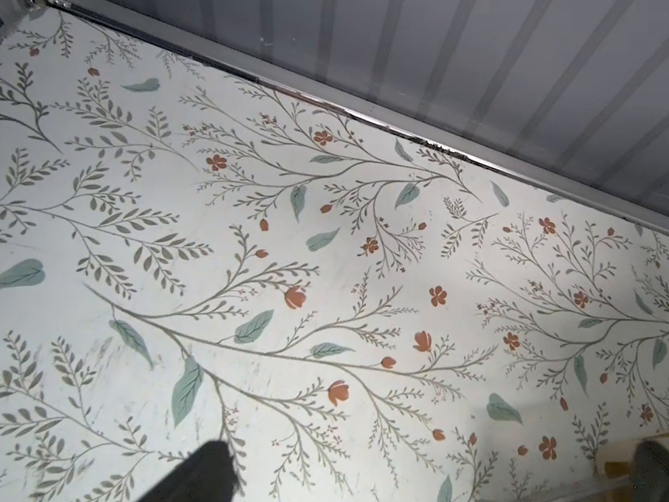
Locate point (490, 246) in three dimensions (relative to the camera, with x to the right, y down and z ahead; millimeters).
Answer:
(147, -4, 371)

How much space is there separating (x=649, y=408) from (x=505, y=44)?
1.082 feet

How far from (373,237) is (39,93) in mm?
278

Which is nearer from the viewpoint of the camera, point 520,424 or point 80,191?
point 520,424

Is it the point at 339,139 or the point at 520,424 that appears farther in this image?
the point at 339,139

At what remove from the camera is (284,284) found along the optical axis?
339 millimetres

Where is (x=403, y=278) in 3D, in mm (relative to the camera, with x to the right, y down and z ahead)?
(60, 21, 350)

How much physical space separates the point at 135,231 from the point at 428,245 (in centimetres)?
22.5

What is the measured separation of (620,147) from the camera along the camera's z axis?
1.250 ft

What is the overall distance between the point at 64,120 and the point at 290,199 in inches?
6.93

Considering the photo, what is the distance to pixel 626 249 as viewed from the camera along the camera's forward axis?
38.6 cm

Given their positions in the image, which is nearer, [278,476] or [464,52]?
[278,476]

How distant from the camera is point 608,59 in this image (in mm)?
311

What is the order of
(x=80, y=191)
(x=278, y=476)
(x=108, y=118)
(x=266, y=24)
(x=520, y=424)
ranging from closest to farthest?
(x=278, y=476)
(x=520, y=424)
(x=80, y=191)
(x=108, y=118)
(x=266, y=24)

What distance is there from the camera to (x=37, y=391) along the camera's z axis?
0.986 ft

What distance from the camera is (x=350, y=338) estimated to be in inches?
12.89

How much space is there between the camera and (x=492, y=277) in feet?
1.175

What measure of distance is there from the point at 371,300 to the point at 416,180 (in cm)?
12.1

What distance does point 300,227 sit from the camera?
35.8 centimetres

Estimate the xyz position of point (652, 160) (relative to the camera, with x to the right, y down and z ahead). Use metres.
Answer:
(0.339, -0.090, 0.380)

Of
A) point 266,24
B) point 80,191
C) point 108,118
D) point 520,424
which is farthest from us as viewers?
point 266,24

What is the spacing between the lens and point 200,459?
9.6 centimetres

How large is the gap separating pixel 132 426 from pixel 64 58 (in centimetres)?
28.3
